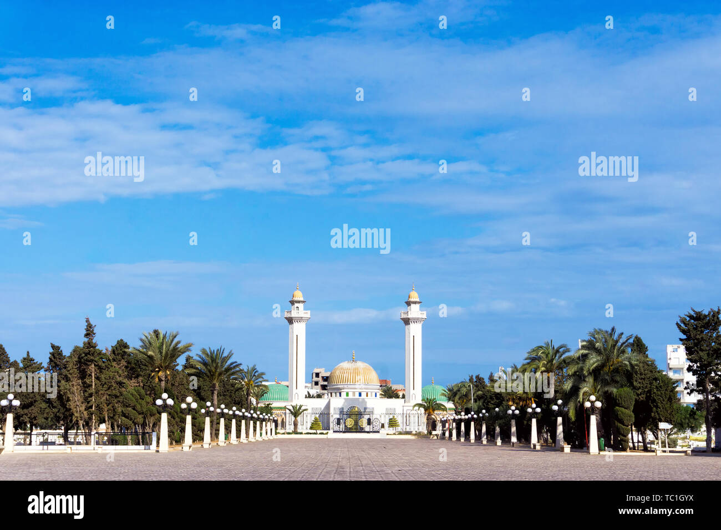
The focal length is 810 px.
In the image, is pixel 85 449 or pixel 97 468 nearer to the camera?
pixel 97 468

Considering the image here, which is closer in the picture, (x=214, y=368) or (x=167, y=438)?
(x=167, y=438)

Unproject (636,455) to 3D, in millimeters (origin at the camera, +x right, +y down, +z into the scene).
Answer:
(15563, 10746, 45656)

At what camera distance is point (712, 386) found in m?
57.1

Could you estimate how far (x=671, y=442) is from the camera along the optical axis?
225ft

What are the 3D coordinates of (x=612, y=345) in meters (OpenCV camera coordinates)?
(14.54, 4.63, 46.78)

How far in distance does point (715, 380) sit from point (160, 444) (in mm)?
37698

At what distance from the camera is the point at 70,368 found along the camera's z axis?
57.4m

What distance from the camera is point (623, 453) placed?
47.0 meters

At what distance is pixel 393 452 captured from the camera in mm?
53312

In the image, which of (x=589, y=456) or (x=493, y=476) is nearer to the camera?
(x=493, y=476)

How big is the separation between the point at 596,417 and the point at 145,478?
3163cm

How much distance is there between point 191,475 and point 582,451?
31962 millimetres

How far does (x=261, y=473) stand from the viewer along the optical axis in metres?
26.9

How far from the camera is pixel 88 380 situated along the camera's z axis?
5594 centimetres

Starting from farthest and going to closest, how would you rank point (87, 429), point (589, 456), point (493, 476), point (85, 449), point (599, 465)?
point (87, 429)
point (85, 449)
point (589, 456)
point (599, 465)
point (493, 476)

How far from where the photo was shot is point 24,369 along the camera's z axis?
2714 inches

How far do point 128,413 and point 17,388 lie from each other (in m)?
9.75

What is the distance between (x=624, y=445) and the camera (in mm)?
48750

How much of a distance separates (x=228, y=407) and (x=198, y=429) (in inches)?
315

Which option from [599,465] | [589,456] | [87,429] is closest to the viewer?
[599,465]

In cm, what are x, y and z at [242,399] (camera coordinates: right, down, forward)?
(-1139, 1306, 7825)

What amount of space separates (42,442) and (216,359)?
15.9 metres
